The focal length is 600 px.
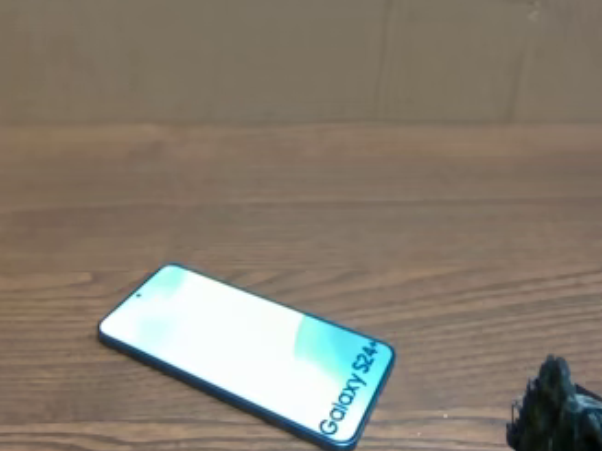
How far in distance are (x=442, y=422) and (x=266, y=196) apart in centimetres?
24.0

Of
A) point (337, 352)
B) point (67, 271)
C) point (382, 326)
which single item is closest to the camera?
point (337, 352)

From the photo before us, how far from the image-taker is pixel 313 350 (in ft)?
1.10

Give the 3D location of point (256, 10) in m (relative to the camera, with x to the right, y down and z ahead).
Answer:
(-0.043, -0.207, 0.564)

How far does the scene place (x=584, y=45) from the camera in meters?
0.62

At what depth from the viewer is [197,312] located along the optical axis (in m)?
0.36

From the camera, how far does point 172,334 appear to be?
338mm

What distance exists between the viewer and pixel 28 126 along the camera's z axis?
586mm

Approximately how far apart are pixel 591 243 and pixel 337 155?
22.1 centimetres

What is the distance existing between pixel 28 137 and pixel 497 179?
44.3cm

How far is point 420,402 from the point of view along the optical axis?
1.052 feet

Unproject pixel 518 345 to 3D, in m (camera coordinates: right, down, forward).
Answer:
(0.125, 0.069, 0.363)

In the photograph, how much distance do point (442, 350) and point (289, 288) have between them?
0.10 m

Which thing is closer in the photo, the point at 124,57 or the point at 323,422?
the point at 323,422

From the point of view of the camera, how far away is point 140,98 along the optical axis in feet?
1.95

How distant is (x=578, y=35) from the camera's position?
0.62 metres

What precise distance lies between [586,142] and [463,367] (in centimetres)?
37.0

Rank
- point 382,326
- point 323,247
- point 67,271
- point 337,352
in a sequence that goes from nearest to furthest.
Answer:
point 337,352 → point 382,326 → point 67,271 → point 323,247

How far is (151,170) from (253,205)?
106 mm

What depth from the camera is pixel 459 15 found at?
0.59 metres

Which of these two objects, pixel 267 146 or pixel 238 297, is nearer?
pixel 238 297

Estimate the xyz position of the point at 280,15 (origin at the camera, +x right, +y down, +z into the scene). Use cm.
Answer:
(-2.0, -20.3, 57.0)

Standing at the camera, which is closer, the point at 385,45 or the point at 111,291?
the point at 111,291
